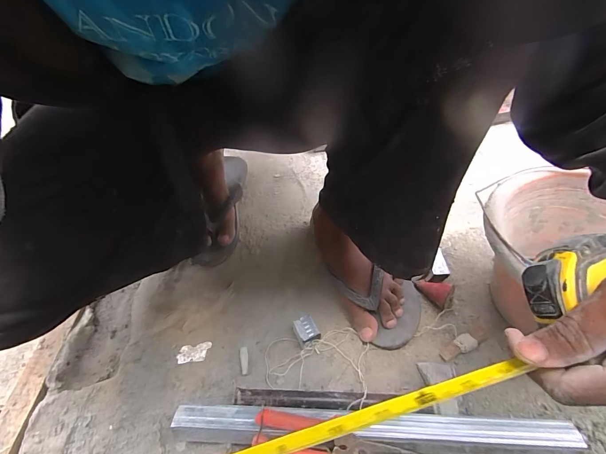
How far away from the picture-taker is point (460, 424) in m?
0.36

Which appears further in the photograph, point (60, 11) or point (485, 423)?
point (485, 423)

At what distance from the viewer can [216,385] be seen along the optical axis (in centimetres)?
42.9

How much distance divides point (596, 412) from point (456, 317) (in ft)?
0.59

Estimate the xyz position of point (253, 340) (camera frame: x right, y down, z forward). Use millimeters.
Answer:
(-71, 163, 462)

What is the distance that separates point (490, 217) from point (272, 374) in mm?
346

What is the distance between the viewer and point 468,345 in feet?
1.45

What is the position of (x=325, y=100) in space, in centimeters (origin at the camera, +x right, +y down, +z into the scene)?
(2.9, -16.2, 41.3)

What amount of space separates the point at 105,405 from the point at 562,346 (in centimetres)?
47.9

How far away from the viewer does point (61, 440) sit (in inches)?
15.09

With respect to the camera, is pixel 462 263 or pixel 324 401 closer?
pixel 324 401

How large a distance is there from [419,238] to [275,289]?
262 mm

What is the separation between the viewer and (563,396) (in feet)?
0.55

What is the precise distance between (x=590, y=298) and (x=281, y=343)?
1.193ft

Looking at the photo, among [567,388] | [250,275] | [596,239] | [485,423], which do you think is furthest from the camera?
[250,275]

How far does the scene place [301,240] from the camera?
570 millimetres

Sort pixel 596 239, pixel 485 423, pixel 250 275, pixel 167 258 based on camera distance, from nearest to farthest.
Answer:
pixel 596 239 < pixel 485 423 < pixel 167 258 < pixel 250 275

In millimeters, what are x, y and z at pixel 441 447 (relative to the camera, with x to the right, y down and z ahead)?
(147, 235, 344)

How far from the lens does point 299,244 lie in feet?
1.86

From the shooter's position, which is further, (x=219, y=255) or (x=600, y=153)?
(x=219, y=255)

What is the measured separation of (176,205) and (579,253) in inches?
17.89

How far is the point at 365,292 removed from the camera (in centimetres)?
46.6

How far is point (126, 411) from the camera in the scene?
40.2 centimetres
